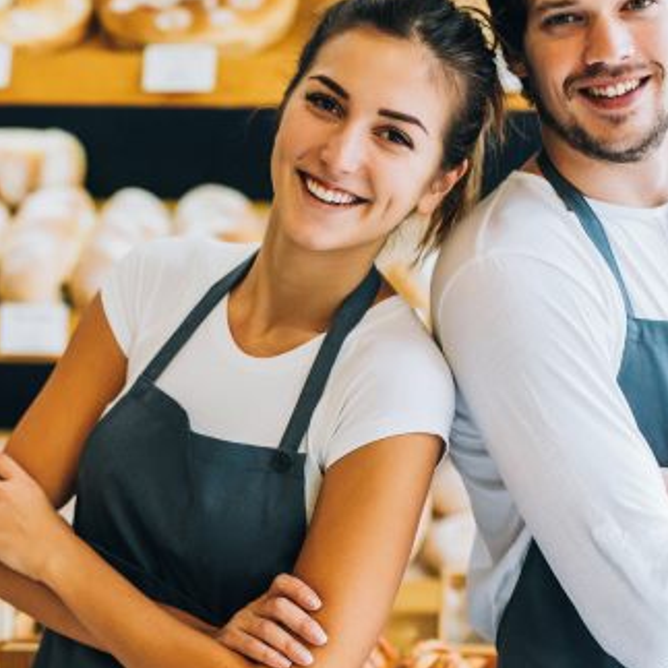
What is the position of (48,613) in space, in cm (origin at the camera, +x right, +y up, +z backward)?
(-28, -28, -144)

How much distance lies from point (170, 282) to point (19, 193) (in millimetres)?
1510

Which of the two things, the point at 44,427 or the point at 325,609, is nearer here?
the point at 325,609

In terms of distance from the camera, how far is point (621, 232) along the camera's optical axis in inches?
59.1

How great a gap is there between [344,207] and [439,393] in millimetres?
209

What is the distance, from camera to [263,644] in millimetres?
1312

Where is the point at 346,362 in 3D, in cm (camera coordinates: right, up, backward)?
(1, -3, -145)

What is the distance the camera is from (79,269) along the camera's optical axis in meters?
2.82

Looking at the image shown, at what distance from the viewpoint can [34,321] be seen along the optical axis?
2703 mm

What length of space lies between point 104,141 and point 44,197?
1.17 feet

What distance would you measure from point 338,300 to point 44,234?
1.43 m

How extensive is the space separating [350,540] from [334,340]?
23 centimetres

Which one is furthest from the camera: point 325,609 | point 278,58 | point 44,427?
point 278,58

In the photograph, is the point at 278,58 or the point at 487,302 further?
the point at 278,58

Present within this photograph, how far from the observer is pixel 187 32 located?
9.12 ft

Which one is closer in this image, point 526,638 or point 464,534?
point 526,638

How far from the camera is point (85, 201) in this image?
299 centimetres

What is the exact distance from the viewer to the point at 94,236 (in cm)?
287

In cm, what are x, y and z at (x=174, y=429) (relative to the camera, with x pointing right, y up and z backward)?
(-16, -10, -148)

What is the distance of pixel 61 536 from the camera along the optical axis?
1430 millimetres

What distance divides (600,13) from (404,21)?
0.19 meters

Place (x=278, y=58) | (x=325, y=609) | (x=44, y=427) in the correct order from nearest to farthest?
1. (x=325, y=609)
2. (x=44, y=427)
3. (x=278, y=58)

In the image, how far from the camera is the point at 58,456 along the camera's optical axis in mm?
1549
